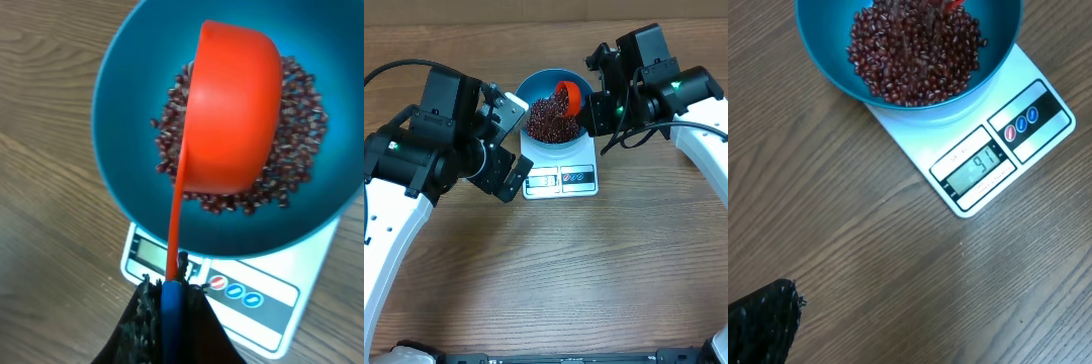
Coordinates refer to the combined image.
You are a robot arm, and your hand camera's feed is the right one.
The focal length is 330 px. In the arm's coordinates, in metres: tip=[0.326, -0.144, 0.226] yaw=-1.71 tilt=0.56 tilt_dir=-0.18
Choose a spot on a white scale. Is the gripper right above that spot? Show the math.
White scale: at (988, 152)
Going straight down, the gripper lands at: (953, 241)
Offset right in the image ≈ 0.032 m
Offset up in the image ≈ 0.086 m
Image right, in the arm's axes = (cos(yaw), sin(yaw)) = (cos(-1.71), sin(-1.71)) = (-0.139, -0.990)
Image up, in the arm's axes = (-sin(yaw), cos(yaw)) = (0.990, -0.139)
Move = offset right × image right + offset up × image up = 0.032 × (-0.139, -0.990) + 0.086 × (0.990, -0.139) = (0.081, -0.044) m
Target = tip + move = (0.326, -0.144) + (0.081, -0.044) = (0.407, -0.188) m
Distance to move = √(0.081² + (-0.044)²) = 0.092 m
Lined up (within 0.02 m)? 0.092 ≥ 0.02, so no
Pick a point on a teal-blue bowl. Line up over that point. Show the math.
Teal-blue bowl: at (827, 41)
Going straight down, the gripper lands at: (953, 241)
Offset right in the image ≈ -0.104 m
Offset up in the image ≈ 0.165 m
Image right, in the arm's axes = (cos(yaw), sin(yaw)) = (cos(-1.71), sin(-1.71)) = (-0.139, -0.990)
Image up, in the arm's axes = (-sin(yaw), cos(yaw)) = (0.990, -0.139)
Move = offset right × image right + offset up × image up = -0.104 × (-0.139, -0.990) + 0.165 × (0.990, -0.139) = (0.178, 0.080) m
Target = tip + move = (0.326, -0.144) + (0.178, 0.080) = (0.504, -0.064) m
Distance to move = √(0.178² + 0.080²) = 0.195 m
Lined up already (within 0.02 m)? 0.195 ≥ 0.02, so no
